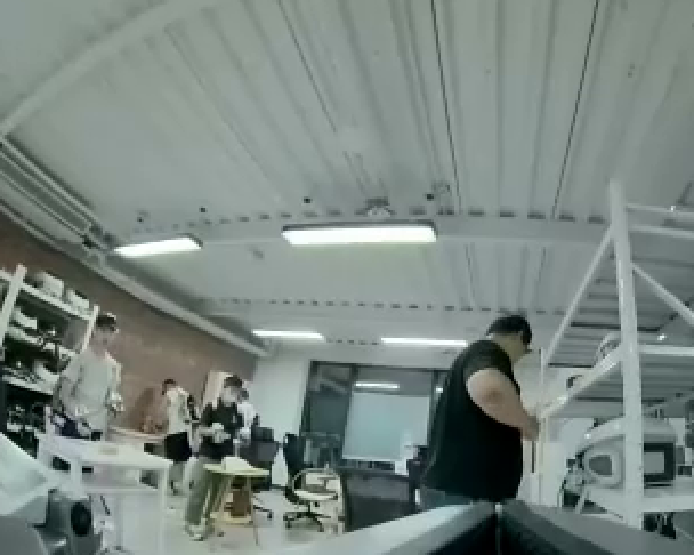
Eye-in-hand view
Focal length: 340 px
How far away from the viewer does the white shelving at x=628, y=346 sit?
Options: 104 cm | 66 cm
66 cm
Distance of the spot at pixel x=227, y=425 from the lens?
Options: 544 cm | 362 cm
362 cm
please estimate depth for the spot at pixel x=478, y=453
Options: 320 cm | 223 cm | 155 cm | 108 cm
108 cm
